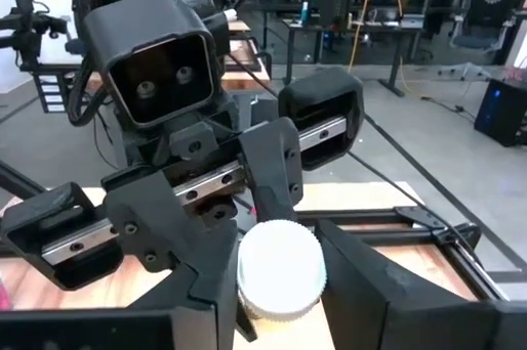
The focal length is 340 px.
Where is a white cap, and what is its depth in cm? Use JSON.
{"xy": [282, 274], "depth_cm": 8.7}
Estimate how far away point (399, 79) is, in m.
4.08
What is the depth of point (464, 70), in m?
3.93
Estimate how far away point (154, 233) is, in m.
0.14
